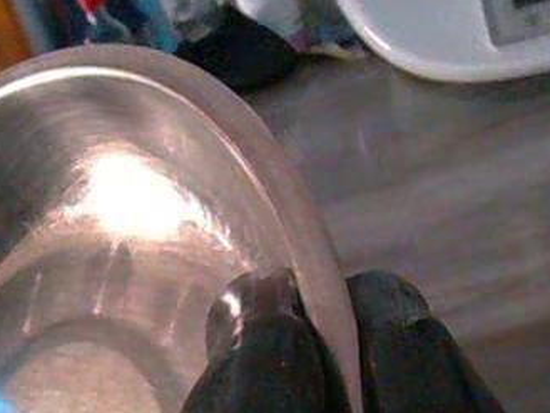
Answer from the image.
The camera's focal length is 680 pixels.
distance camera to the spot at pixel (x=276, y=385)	2.7 inches
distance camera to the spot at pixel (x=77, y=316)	6.1 inches
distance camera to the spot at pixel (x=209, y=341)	3.7 inches
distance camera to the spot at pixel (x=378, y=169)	12.7 inches
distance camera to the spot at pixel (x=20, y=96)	5.8 inches
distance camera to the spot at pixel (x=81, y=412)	5.5 inches
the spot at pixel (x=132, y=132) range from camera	5.4 inches
